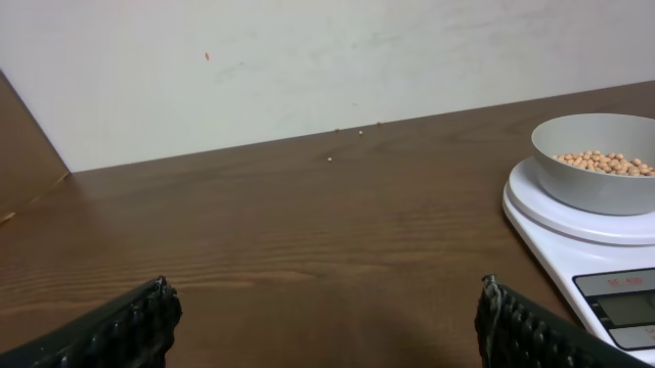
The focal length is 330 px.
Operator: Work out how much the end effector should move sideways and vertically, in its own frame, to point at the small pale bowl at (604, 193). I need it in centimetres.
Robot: right 21.3 centimetres, then down 4.6 centimetres
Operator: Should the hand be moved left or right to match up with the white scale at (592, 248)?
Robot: right
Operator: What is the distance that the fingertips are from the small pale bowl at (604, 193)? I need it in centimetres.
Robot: roughly 26.7 centimetres
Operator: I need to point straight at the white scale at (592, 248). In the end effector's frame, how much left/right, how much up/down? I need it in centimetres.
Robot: right 21.0 centimetres, then down 9.0 centimetres
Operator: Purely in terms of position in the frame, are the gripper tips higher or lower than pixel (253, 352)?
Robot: higher
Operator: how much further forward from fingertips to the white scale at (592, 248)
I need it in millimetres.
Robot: roughly 144 millimetres
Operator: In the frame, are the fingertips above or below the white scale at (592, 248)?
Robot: below
